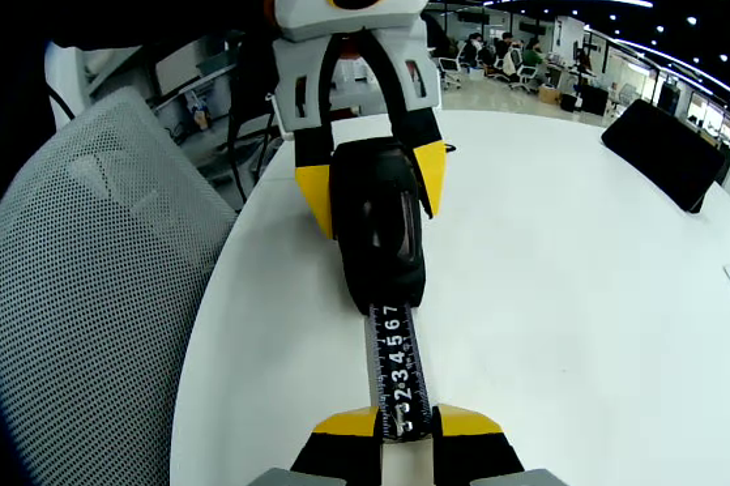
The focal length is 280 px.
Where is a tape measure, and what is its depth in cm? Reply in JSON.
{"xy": [402, 388], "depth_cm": 12.4}
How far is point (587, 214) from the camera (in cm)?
22.7
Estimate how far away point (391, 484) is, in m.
0.103
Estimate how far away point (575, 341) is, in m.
0.144
